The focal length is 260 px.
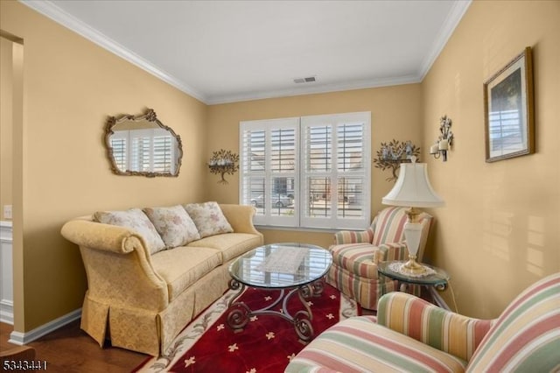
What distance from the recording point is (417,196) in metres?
1.86

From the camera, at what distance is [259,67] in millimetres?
3148

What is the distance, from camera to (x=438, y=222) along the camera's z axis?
270 centimetres

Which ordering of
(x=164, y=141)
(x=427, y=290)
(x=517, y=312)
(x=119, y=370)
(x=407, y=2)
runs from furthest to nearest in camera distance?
1. (x=164, y=141)
2. (x=427, y=290)
3. (x=407, y=2)
4. (x=119, y=370)
5. (x=517, y=312)

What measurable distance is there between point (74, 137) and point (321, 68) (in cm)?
272

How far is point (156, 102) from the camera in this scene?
3.25 m

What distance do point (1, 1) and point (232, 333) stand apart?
298cm

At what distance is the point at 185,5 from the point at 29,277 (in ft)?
8.15

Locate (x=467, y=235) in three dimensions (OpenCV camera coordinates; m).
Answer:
(1.48, 0.38, 2.02)

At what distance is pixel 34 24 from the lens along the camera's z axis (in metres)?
2.01

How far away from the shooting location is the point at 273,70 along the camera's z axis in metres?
3.22

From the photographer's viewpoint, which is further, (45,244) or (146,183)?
(146,183)

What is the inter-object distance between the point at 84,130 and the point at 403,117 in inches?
145

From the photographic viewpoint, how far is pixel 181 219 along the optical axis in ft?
9.79

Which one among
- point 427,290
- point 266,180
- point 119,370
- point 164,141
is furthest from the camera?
point 266,180

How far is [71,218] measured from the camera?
2285 mm

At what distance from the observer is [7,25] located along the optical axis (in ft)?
6.11

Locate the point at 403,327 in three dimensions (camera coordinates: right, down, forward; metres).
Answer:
(0.62, 0.70, 1.28)

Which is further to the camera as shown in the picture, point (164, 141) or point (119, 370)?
point (164, 141)

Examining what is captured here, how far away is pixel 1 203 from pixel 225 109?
2882 mm

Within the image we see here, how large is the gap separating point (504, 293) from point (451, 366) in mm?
793

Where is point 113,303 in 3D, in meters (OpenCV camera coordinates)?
(-1.27, 0.89, 1.95)
